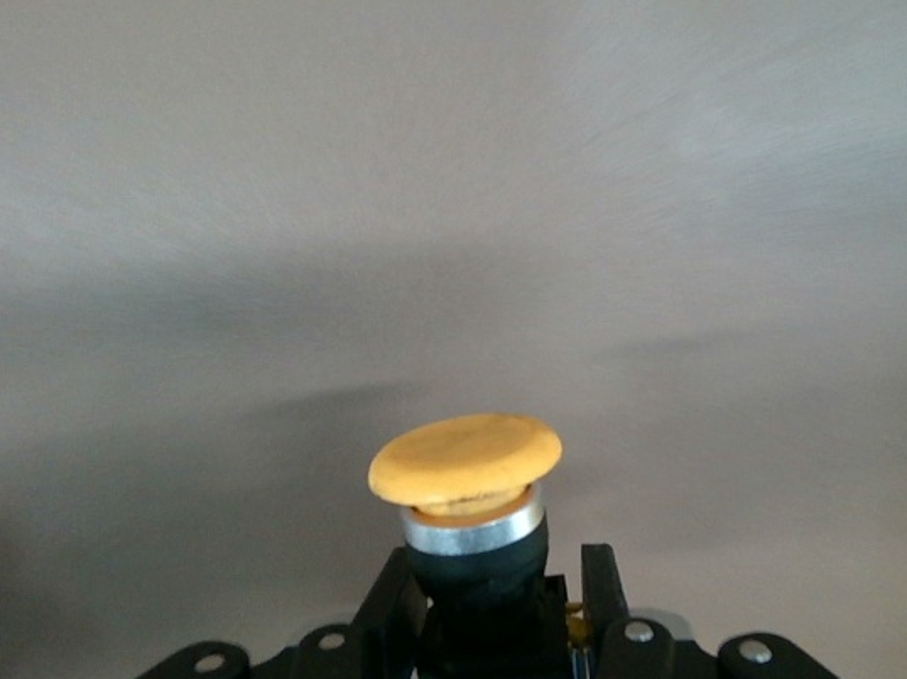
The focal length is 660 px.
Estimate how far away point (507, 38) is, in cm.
21.1
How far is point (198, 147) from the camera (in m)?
0.213
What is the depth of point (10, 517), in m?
0.231
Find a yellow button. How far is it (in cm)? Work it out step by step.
Position in the image: (463, 465)
Opposite edges: (372, 464), (554, 464)
Size in pixels = 554 - 372 = 182 px
Physical size ≈ 3.7 cm
Distance = focal length × physical size / size in pixels = 660 × 3.7 / 182 = 13.4 cm
